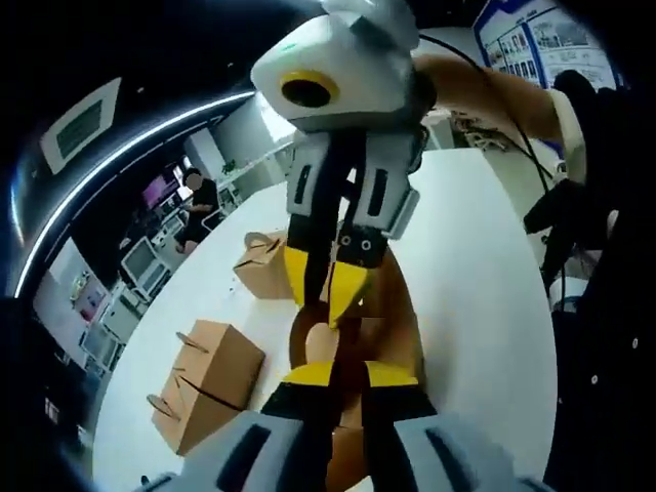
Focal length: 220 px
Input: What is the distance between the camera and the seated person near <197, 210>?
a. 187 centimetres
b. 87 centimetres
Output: a. 187 centimetres
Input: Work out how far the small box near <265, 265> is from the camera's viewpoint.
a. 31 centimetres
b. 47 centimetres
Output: a. 31 centimetres
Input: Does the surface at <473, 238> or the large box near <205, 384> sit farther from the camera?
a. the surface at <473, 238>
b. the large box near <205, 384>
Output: a. the surface at <473, 238>
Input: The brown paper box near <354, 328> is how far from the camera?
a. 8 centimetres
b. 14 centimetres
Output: b. 14 centimetres
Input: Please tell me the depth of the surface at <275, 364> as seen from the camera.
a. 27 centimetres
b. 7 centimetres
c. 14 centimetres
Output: a. 27 centimetres
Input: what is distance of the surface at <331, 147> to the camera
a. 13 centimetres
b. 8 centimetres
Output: a. 13 centimetres
